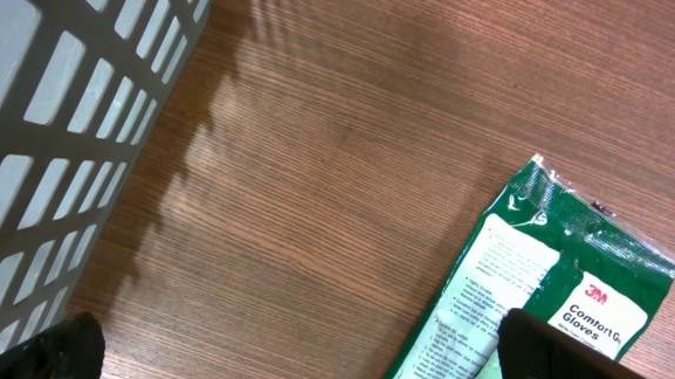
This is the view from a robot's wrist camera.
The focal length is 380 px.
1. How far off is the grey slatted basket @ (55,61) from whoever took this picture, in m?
0.101
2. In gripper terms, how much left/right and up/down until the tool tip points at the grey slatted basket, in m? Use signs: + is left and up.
[0.065, 0.061]
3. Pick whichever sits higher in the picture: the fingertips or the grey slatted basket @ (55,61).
the grey slatted basket @ (55,61)
